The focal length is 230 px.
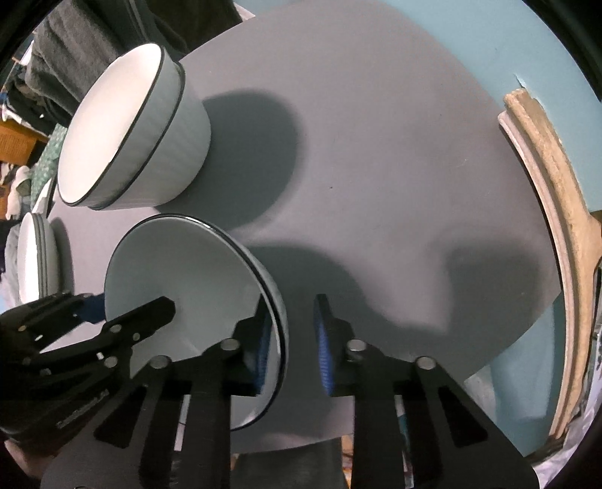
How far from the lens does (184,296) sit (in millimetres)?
158

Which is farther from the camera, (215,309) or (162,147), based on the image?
(215,309)

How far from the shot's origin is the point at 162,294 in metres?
0.148

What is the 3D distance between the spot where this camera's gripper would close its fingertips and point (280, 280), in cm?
3.4

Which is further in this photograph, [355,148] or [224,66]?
[224,66]

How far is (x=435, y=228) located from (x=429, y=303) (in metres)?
0.053

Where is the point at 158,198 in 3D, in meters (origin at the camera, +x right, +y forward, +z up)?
(-0.104, 0.157, 0.035)

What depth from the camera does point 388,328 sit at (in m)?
0.145

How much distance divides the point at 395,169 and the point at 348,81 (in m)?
0.089

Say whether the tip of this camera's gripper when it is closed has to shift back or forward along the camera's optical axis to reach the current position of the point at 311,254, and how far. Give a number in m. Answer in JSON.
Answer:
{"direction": "forward", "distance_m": 0.028}

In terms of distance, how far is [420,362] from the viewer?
2.76 inches

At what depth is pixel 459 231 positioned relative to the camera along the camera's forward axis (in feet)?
0.449

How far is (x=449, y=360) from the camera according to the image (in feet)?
0.431

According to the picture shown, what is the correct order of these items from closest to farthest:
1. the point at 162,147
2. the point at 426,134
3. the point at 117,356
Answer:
the point at 117,356
the point at 162,147
the point at 426,134

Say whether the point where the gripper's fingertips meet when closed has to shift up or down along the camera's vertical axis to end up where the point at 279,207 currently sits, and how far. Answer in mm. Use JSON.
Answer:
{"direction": "up", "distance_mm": 63}

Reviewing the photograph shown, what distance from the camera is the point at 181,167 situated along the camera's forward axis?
0.476 ft

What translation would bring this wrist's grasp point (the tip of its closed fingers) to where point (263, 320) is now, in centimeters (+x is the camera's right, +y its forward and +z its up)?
(-1.4, -3.1, 0.3)

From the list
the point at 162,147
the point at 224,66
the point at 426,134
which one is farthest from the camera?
the point at 224,66

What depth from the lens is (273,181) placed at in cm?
16.5

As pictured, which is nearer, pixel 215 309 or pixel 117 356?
pixel 117 356

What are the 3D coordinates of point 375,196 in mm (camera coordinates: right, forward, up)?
(57, 151, 33)

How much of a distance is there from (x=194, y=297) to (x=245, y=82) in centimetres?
19.3

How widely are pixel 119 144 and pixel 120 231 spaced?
0.146 meters

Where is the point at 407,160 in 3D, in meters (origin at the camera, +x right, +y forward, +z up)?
(0.084, 0.147, 0.061)

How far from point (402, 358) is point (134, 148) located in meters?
0.219

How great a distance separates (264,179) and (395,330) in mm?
145

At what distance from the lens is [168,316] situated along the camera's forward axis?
0.456 feet
